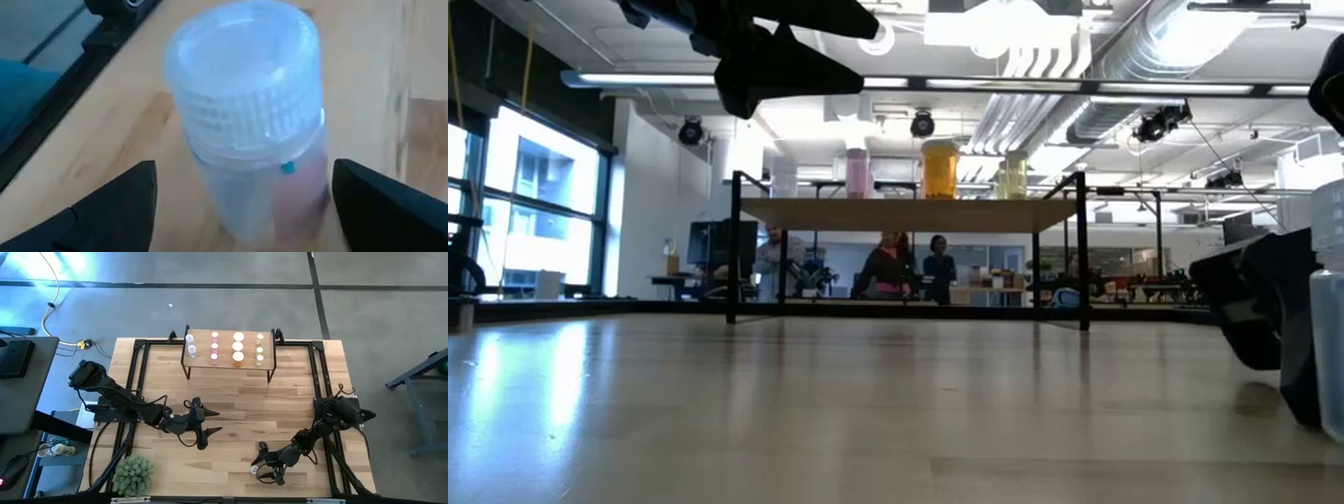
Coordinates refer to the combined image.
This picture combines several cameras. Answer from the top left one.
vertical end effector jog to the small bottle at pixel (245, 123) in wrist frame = 3.0 cm up
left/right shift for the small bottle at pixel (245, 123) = 0.5 cm left
